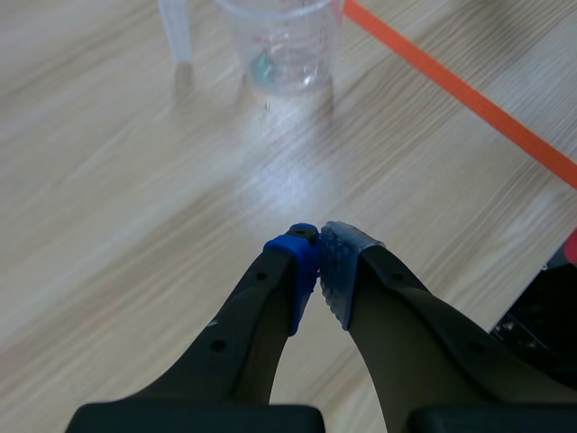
Q: Looking at this photo, what's the depth of point (493, 244)?
A: 251 millimetres
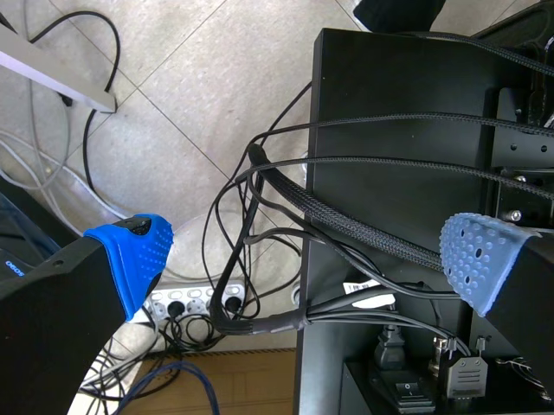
Q: Looking at this photo, what's the depth of point (132, 373)?
A: 776 millimetres
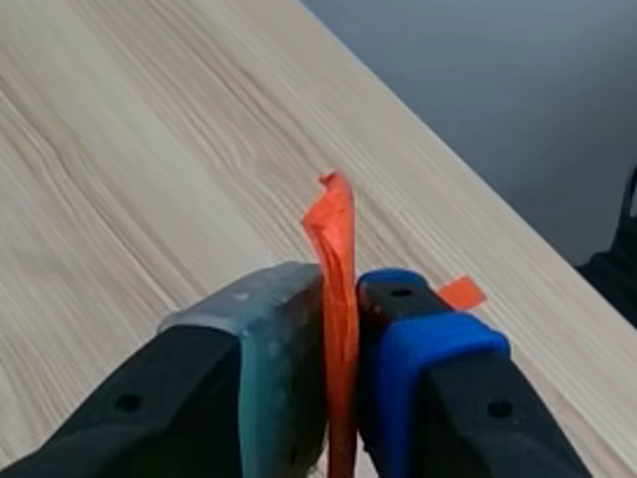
Q: Looking at this photo, what's the depth of point (589, 194)?
A: 1145 millimetres
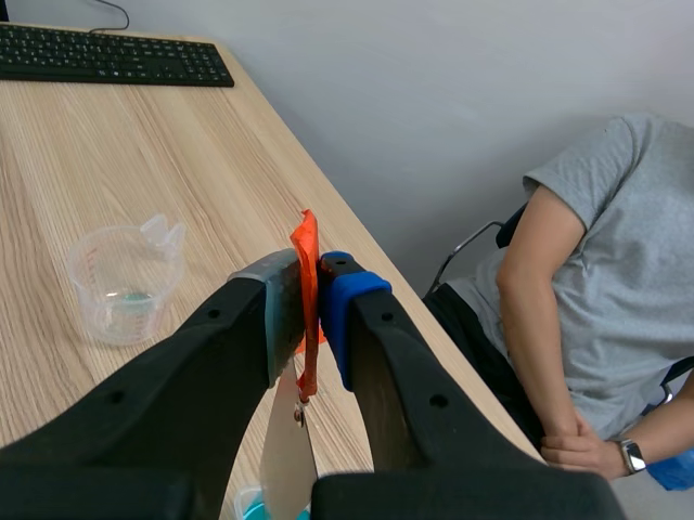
Q: Looking at this photo, what's the depth of point (638, 212)?
A: 700 millimetres
